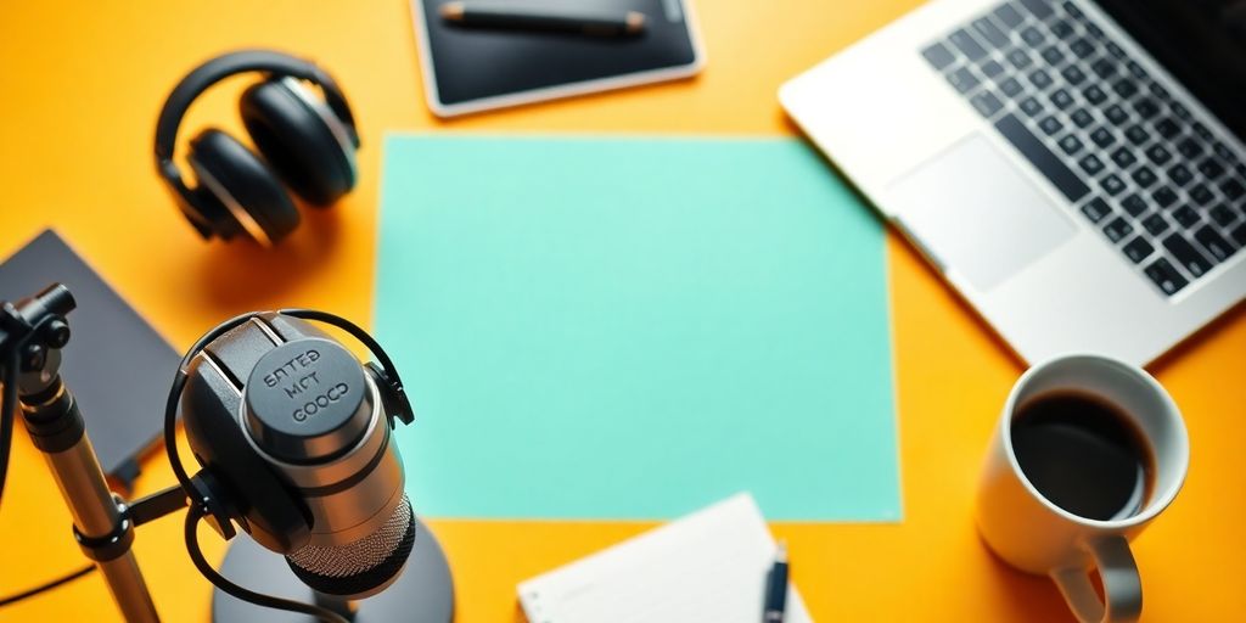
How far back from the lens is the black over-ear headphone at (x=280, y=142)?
149.9 cm.
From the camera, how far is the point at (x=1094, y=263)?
153.4 cm.
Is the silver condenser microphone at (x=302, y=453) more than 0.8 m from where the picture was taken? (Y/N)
Y.
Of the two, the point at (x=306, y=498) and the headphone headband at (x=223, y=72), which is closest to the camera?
The point at (x=306, y=498).
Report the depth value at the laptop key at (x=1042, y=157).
157.6 cm.
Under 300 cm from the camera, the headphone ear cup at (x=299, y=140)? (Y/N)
Y.
